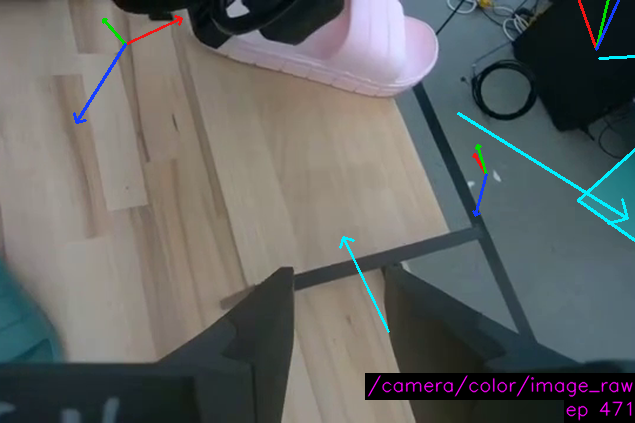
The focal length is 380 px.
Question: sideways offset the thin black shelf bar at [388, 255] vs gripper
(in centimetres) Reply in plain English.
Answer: My estimate is 5.8 cm to the right.

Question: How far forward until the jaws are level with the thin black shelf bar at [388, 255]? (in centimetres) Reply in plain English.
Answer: 20.1 cm from the fingertips.

